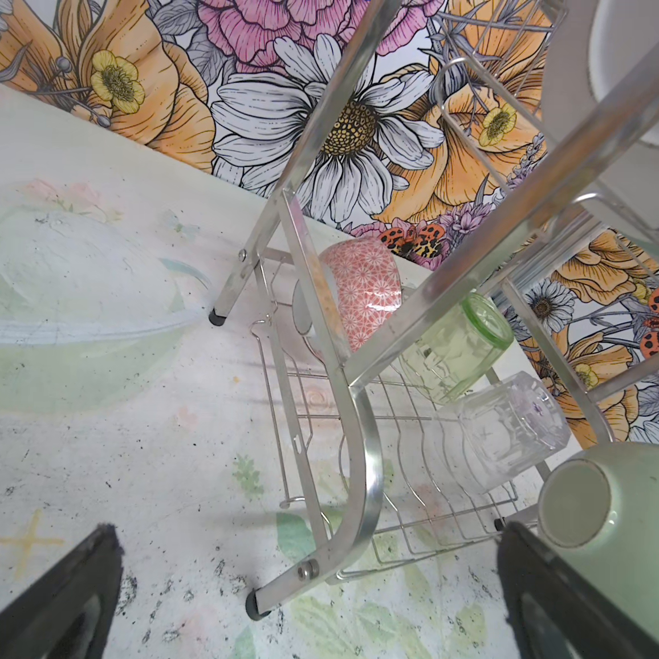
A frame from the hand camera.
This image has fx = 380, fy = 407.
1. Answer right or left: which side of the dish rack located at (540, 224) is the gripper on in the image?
left
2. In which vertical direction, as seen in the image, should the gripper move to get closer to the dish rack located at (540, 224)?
up
